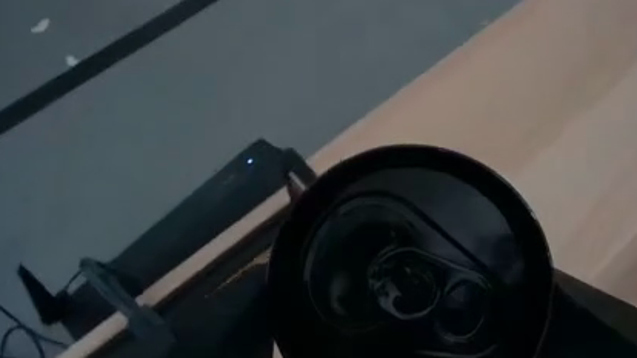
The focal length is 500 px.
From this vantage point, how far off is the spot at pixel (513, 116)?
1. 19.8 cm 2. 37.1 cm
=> 2
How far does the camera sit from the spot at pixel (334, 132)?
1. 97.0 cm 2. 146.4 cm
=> 2
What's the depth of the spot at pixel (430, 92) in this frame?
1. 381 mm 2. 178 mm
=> 1
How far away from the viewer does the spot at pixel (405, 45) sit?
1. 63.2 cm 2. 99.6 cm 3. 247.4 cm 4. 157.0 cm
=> 4
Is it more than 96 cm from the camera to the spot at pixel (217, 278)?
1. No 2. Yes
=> 1
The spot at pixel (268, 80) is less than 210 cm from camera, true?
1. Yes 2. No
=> 1
